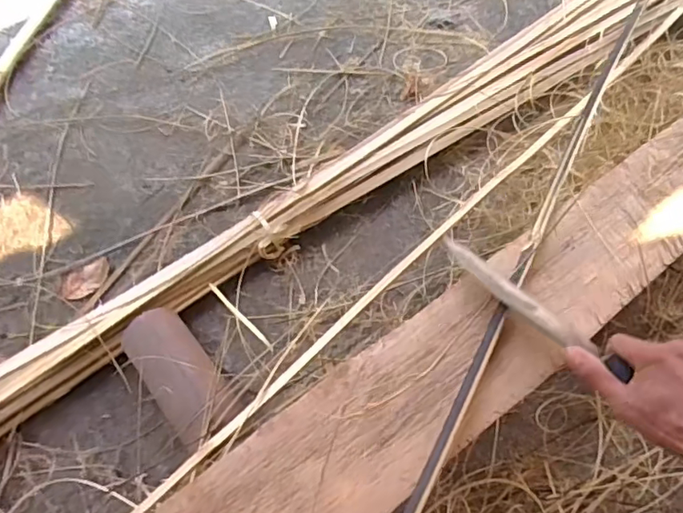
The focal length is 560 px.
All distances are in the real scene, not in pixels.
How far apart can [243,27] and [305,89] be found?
0.177 meters

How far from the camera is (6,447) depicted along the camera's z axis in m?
0.634

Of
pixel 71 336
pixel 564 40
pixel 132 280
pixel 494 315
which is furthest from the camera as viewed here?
pixel 564 40

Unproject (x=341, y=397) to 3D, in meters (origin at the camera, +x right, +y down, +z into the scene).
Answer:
(0.001, 0.128, 0.508)

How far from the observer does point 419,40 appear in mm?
871

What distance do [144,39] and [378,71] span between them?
38.9 centimetres

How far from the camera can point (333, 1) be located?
93.6 centimetres

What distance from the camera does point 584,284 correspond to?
55.9 centimetres

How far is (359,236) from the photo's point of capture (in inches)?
28.46

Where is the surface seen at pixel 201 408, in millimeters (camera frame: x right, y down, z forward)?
(-140, 153, 576)

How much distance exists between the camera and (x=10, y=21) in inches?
37.77

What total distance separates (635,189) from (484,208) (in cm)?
17.9

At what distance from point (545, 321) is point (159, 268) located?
47.0 cm

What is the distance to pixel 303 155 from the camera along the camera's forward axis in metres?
0.783

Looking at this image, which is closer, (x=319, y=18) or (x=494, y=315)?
(x=494, y=315)

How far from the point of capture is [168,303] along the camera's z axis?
664 mm

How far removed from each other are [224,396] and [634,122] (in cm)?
63.5

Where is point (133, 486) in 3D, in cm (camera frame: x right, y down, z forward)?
(-21.6, 23.9, 60.0)

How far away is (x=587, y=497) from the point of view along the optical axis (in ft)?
1.777

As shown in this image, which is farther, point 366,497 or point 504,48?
point 504,48

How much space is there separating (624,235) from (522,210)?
136 millimetres

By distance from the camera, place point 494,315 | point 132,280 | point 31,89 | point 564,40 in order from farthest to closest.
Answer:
point 31,89 > point 564,40 > point 132,280 > point 494,315

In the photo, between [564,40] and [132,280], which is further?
[564,40]
